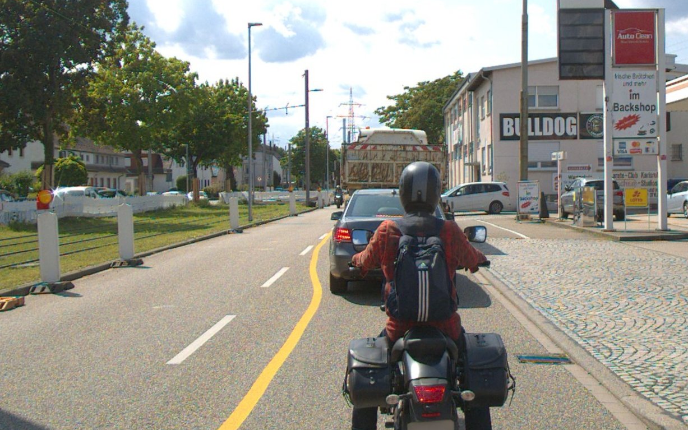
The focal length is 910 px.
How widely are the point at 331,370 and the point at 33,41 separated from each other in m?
34.4

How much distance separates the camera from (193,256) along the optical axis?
20.6 metres

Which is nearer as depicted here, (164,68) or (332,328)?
(332,328)

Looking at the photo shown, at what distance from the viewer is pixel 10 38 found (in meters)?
40.9

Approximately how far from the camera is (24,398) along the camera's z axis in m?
6.98

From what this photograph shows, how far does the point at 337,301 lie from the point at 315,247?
10.1 metres

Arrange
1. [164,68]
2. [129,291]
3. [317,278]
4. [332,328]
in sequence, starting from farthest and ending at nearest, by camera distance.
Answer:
1. [164,68]
2. [317,278]
3. [129,291]
4. [332,328]

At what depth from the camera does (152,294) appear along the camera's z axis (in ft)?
44.9

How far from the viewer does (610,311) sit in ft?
34.6

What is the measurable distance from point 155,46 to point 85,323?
53652 mm

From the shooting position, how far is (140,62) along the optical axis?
198 ft

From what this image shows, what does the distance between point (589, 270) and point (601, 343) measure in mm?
7192

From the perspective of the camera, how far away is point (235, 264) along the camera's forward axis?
18.3 meters

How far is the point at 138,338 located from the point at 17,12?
108 feet

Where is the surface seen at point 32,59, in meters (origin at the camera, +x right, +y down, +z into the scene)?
(-12.97, -6.19, 38.76)

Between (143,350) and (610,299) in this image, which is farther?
(610,299)

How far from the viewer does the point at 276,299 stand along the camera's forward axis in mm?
12610

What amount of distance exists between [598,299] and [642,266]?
4.46 metres

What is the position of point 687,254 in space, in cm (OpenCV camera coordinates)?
(694, 77, 1787)

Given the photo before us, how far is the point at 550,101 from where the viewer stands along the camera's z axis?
49116 millimetres

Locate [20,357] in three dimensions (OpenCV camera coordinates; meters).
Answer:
(-3.06, 1.29, 8.90)

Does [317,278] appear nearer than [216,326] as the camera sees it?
No

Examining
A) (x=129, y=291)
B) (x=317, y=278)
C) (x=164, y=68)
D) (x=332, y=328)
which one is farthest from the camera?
(x=164, y=68)
